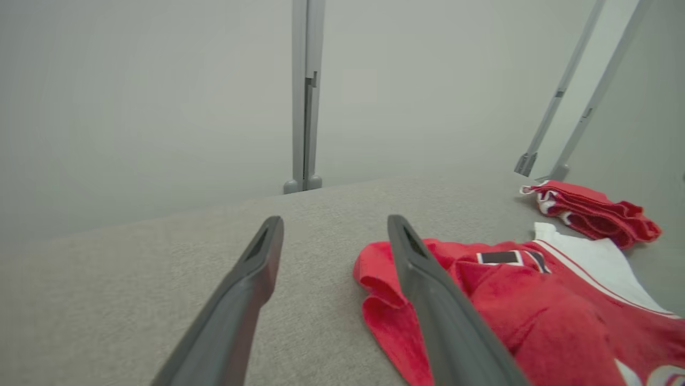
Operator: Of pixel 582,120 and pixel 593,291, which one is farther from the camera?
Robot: pixel 582,120
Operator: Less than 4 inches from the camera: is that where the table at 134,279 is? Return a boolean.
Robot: false
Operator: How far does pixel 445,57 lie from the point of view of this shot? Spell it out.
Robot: twenty-eight inches
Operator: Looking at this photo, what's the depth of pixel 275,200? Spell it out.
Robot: sixteen inches
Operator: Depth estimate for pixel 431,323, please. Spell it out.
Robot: three inches
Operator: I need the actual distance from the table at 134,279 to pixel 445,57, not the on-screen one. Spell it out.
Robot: thirty-two inches
